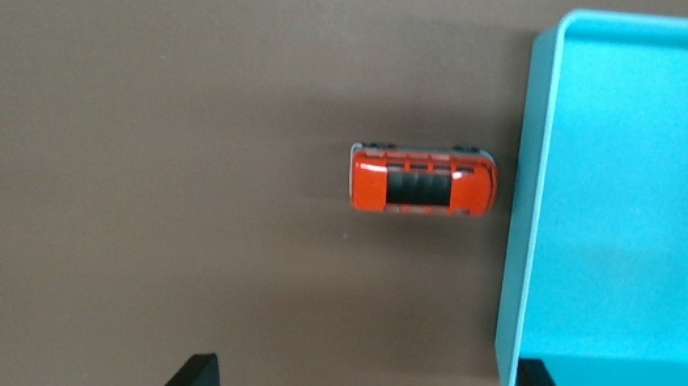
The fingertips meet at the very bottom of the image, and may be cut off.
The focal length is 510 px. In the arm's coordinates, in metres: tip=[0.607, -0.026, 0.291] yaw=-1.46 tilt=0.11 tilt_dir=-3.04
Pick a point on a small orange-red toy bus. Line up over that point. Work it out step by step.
Small orange-red toy bus: pixel (395, 178)
Where the gripper would land: (389, 195)
Error right in the image ≈ 0.004 m
Error up in the image ≈ 0.013 m
Image right, in the arm's axes = (cos(yaw), sin(yaw)) = (cos(-1.46), sin(-1.46)) = (0.111, -0.994)
Image up, in the arm's axes = (-sin(yaw), cos(yaw)) = (0.994, 0.111)
Move = error right × image right + error up × image up = 0.004 × (0.111, -0.994) + 0.013 × (0.994, 0.111) = (0.013, -0.003) m
Goal = tip + move = (0.607, -0.026) + (0.013, -0.003) = (0.620, -0.029) m
Distance to move = √(0.013² + (-0.003)²) = 0.013 m
Already lined up (within 0.02 m)? 0.013 < 0.02, so yes
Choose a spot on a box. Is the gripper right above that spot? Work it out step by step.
Box: pixel (662, 285)
Where the gripper would land: (389, 195)
Error right in the image ≈ 0.253 m
Error up in the image ≈ -0.108 m
Image right, in the arm's axes = (cos(yaw), sin(yaw)) = (cos(-1.46), sin(-1.46)) = (0.111, -0.994)
Image up, in the arm's axes = (-sin(yaw), cos(yaw)) = (0.994, 0.111)
Move = error right × image right + error up × image up = 0.253 × (0.111, -0.994) + (-0.108) × (0.994, 0.111) = (-0.079, -0.263) m
Goal = tip + move = (0.607, -0.026) + (-0.079, -0.263) = (0.528, -0.289) m
Distance to move = √((-0.079)² + (-0.263)²) = 0.275 m
Lined up (within 0.02 m)? 0.275 ≥ 0.02, so no
